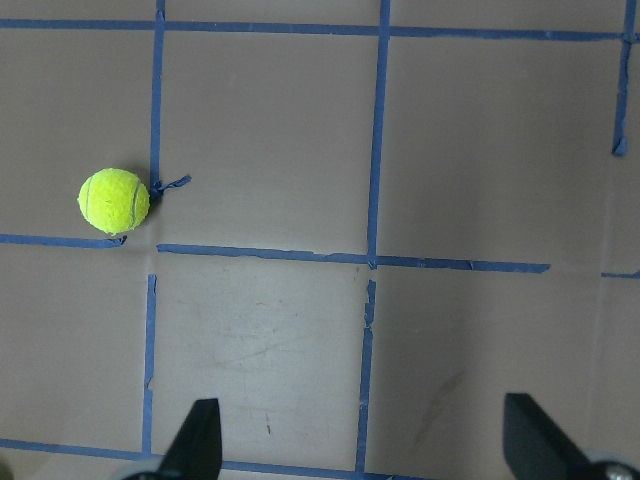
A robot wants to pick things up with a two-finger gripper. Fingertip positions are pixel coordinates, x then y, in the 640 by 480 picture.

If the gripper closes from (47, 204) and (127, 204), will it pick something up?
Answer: No

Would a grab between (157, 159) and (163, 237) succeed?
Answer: No

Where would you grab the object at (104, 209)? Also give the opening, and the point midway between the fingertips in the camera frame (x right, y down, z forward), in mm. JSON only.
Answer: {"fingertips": [[117, 242], [119, 158]], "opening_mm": 86, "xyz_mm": [-213, -39, 478]}

